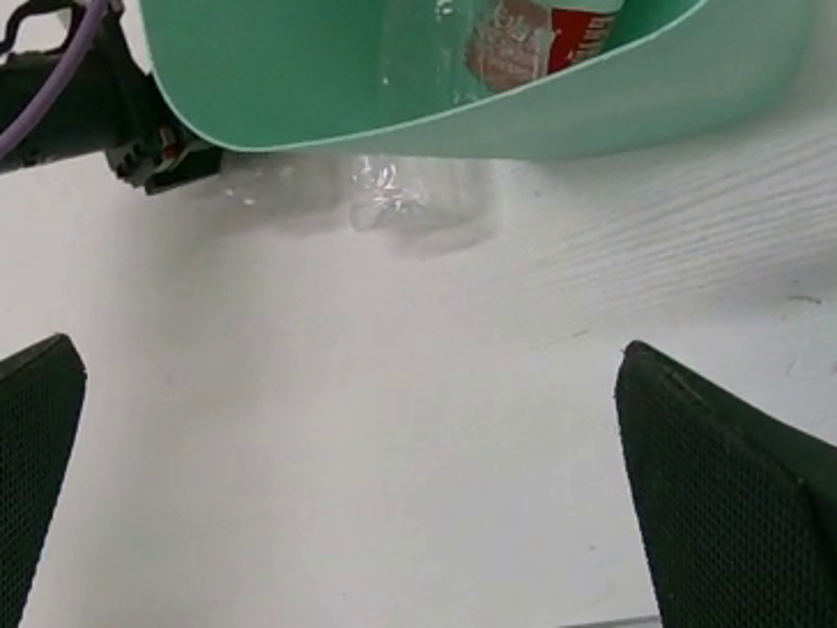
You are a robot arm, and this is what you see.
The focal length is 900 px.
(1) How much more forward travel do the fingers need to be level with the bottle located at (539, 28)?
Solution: It's 24.8 cm.
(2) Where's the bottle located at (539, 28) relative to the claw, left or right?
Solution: right
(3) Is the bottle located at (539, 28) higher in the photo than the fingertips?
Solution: Yes.
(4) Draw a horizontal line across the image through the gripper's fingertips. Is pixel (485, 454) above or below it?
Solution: In the image, pixel (485, 454) is below the gripper's fingertips.
